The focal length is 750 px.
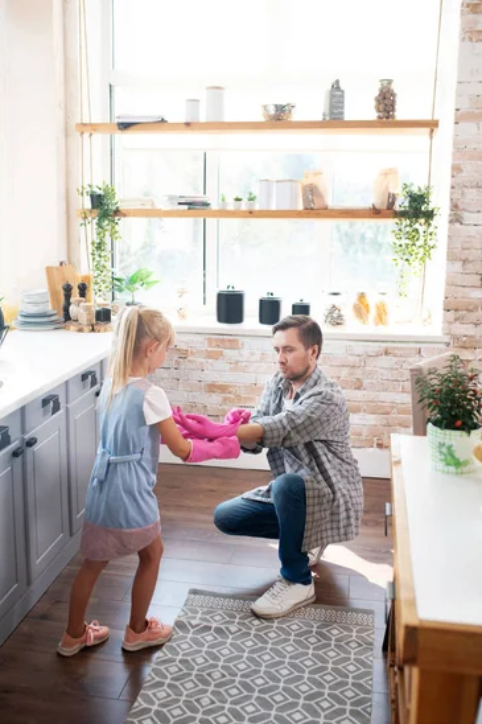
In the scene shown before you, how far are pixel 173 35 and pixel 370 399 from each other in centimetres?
242

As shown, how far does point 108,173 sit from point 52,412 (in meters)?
2.19

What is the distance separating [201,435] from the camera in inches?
103

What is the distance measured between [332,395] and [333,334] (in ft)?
4.36

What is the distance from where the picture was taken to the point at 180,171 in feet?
14.7

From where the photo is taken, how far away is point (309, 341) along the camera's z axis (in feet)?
9.05

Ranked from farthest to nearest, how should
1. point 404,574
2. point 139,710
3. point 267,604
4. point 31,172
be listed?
point 31,172
point 267,604
point 139,710
point 404,574

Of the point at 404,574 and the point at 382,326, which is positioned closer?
the point at 404,574

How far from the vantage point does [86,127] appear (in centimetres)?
416

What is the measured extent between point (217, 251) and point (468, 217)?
4.89 ft

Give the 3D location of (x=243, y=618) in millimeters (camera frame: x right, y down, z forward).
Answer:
(10, 921, 2709)

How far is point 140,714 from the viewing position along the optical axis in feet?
7.16

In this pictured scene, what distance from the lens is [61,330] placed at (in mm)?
3740

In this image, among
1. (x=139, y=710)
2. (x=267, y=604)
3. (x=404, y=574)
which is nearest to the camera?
(x=404, y=574)

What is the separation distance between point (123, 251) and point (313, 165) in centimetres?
126

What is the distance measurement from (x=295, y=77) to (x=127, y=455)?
9.30 feet

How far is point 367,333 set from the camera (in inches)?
158

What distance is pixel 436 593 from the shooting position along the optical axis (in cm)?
140

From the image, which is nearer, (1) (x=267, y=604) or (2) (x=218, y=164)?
(1) (x=267, y=604)

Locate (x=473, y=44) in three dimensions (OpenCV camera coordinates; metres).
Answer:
(1.14, -1.56, 3.67)

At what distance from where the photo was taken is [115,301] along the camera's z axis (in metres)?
4.46

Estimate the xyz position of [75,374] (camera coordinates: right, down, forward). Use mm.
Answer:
(-653, 50, 2980)

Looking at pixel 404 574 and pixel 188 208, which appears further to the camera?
pixel 188 208
